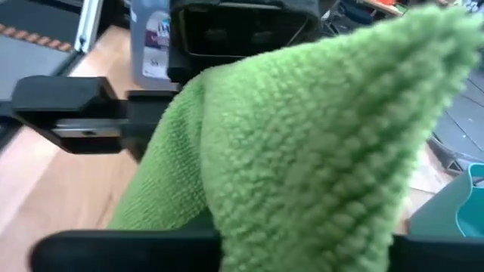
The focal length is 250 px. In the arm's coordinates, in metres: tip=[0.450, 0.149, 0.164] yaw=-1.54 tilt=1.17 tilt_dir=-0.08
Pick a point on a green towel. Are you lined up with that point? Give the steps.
Green towel: at (295, 128)
Where the gripper would land if lowered vertically: below the picture
Error right in the picture ≈ -0.013 m
Error up in the picture ≈ -0.024 m (measured in the arm's xy plane; from this camera angle, the point appears above the landing spot)
Picture right, in the arm's axes = (cos(yaw), sin(yaw)) = (cos(-1.54), sin(-1.54)) = (0.031, -1.000)
Picture up, in the arm's axes = (-sin(yaw), cos(yaw)) = (1.000, 0.031)
Move = error right × picture right + error up × picture up = -0.013 × (0.031, -1.000) + (-0.024) × (1.000, 0.031) = (-0.024, 0.012) m
Goal = tip + move = (0.450, 0.149) + (-0.024, 0.012) = (0.426, 0.161) m
Length of the move = √((-0.024)² + 0.012²) = 0.027 m
Lined up (within 0.02 m)? 0.027 ≥ 0.02, so no
